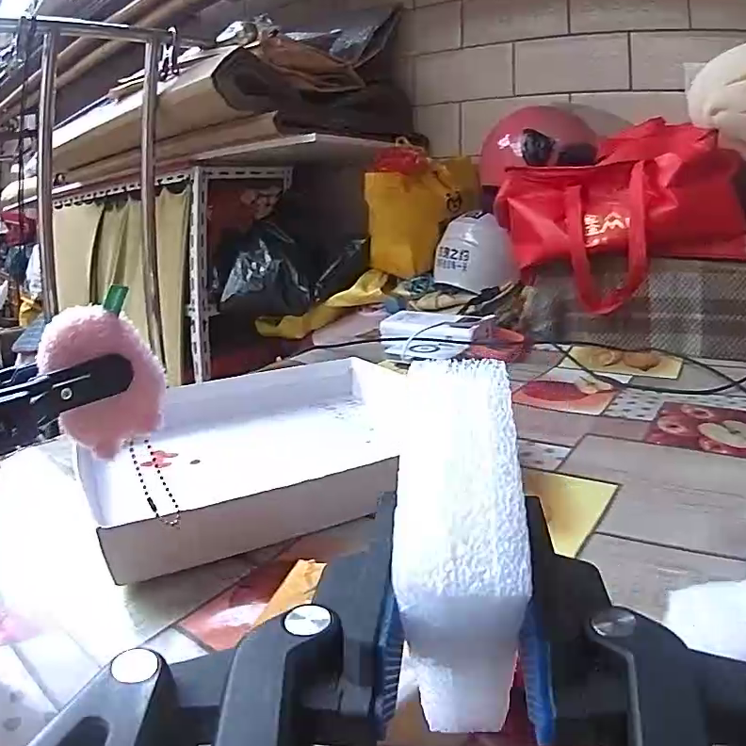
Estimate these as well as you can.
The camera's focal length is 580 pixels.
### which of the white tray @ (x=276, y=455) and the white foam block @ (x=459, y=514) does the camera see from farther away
The white tray

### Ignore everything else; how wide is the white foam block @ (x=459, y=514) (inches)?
Approximately 0.8in

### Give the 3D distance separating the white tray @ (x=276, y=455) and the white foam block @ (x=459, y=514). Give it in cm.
Approximately 42.0cm

